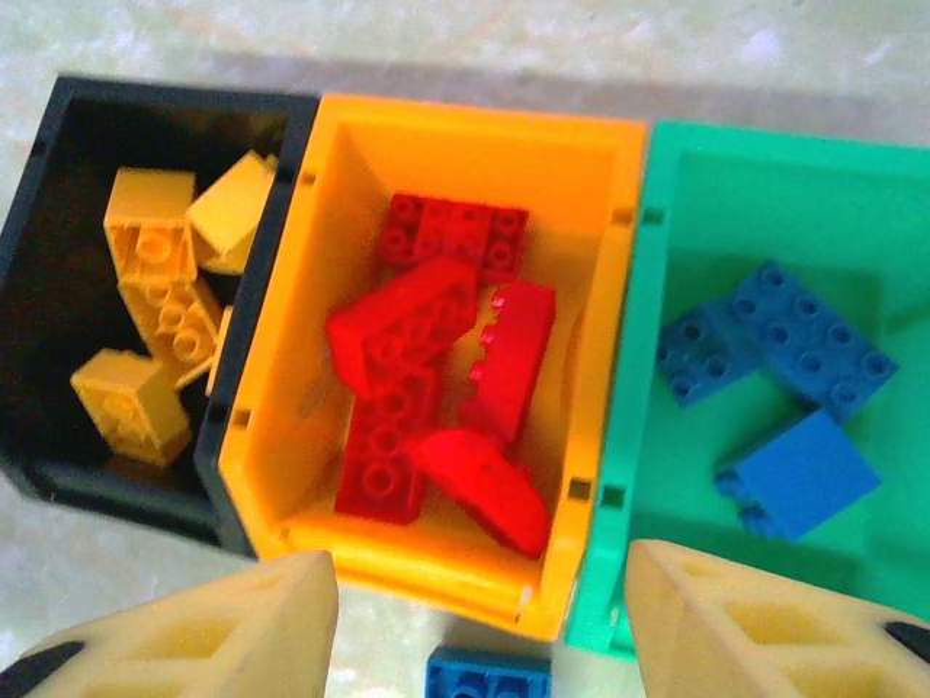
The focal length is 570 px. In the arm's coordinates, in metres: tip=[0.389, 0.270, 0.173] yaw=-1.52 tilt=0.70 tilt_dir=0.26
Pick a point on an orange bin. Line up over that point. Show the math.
Orange bin: pixel (480, 124)
Where the gripper would land: (536, 526)
Gap right in the image ≈ -0.008 m
Gap up in the image ≈ 0.139 m
Image right, in the arm's axes = (cos(yaw), sin(yaw)) = (cos(-1.52), sin(-1.52)) = (0.051, -0.999)
Image up, in the arm's axes = (-sin(yaw), cos(yaw)) = (0.999, 0.051)
Move = gap right × image right + gap up × image up = -0.008 × (0.051, -0.999) + 0.139 × (0.999, 0.051) = (0.138, 0.015) m
New position = tip + move = (0.389, 0.270) + (0.138, 0.015) = (0.527, 0.285) m
Distance to move = √(0.138² + 0.015²) = 0.139 m
Already lined up (within 0.02 m)? 0.139 ≥ 0.02, so no
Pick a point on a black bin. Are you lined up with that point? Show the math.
Black bin: pixel (58, 218)
Where the gripper would land: (536, 526)
Gap right in the image ≈ -0.191 m
Gap up in the image ≈ 0.129 m
Image right, in the arm's axes = (cos(yaw), sin(yaw)) = (cos(-1.52), sin(-1.52)) = (0.051, -0.999)
Image up, in the arm's axes = (-sin(yaw), cos(yaw)) = (0.999, 0.051)
Move = gap right × image right + gap up × image up = -0.191 × (0.051, -0.999) + 0.129 × (0.999, 0.051) = (0.119, 0.197) m
New position = tip + move = (0.389, 0.270) + (0.119, 0.197) = (0.508, 0.467) m
Distance to move = √(0.119² + 0.197²) = 0.230 m
Lined up (within 0.02 m)? 0.230 ≥ 0.02, so no
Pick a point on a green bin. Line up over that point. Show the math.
Green bin: pixel (785, 146)
Where the gripper would land: (536, 526)
Gap right in the image ≈ 0.089 m
Gap up in the image ≈ 0.118 m
Image right, in the arm's axes = (cos(yaw), sin(yaw)) = (cos(-1.52), sin(-1.52)) = (0.051, -0.999)
Image up, in the arm's axes = (-sin(yaw), cos(yaw)) = (0.999, 0.051)
Move = gap right × image right + gap up × image up = 0.089 × (0.051, -0.999) + 0.118 × (0.999, 0.051) = (0.122, -0.083) m
New position = tip + move = (0.389, 0.270) + (0.122, -0.083) = (0.511, 0.187) m
Distance to move = √(0.122² + (-0.083)²) = 0.148 m
Already lined up (within 0.02 m)? 0.148 ≥ 0.02, so no
